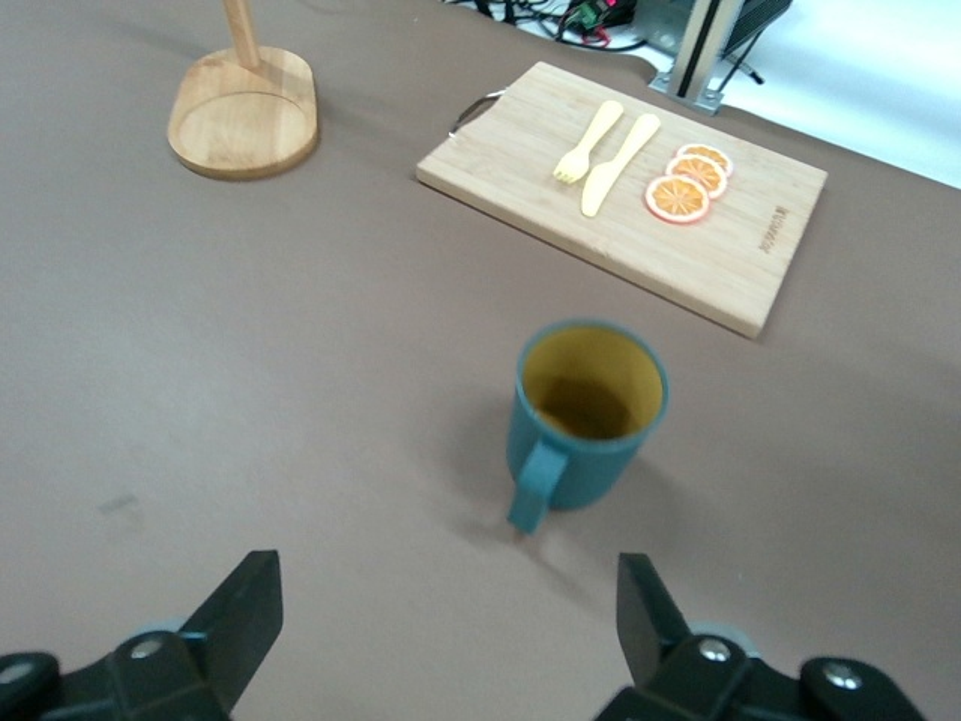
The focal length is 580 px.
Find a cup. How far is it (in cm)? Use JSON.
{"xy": [592, 383], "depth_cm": 37.4}
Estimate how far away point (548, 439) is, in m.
0.305
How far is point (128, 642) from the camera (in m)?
0.105
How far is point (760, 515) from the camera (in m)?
0.378
